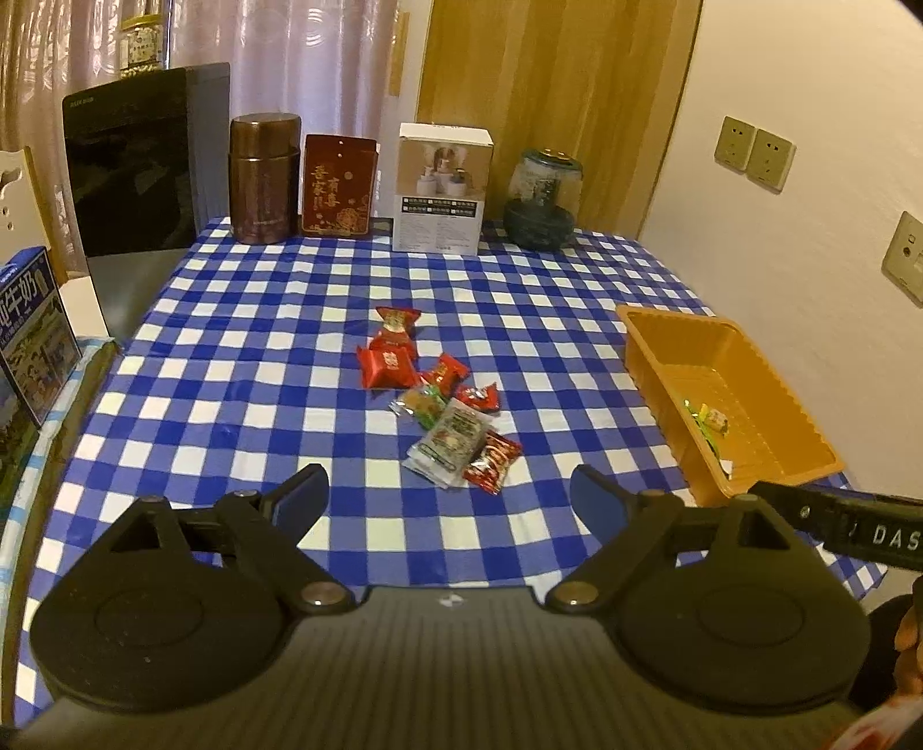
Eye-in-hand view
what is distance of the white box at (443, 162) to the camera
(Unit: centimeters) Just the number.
55.6
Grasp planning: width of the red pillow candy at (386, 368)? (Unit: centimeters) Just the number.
3.7
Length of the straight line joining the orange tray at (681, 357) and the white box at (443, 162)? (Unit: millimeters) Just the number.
416
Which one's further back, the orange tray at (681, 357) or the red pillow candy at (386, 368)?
orange tray
